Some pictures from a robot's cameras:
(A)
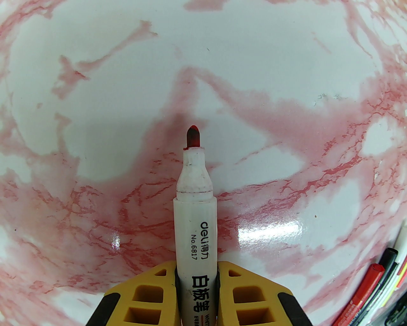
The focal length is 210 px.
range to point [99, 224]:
8.5 cm
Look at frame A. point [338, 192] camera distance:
9.7 cm
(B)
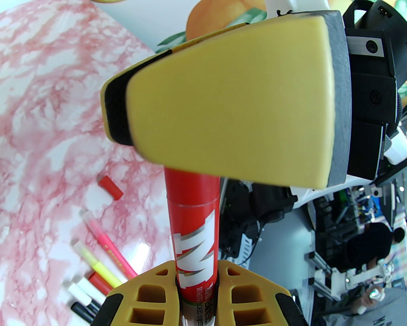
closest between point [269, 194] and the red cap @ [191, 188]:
The red cap @ [191, 188]
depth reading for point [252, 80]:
3.1 cm
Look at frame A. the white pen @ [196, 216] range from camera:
7.1 cm
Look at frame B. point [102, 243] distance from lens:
24.4 cm
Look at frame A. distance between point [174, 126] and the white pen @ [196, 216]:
3.5 cm
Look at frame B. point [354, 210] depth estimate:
268.1 cm
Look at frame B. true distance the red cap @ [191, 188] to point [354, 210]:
373.7 cm
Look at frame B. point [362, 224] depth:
241.7 cm
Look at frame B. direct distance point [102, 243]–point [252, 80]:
27.6 cm
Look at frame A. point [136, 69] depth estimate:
7.7 cm
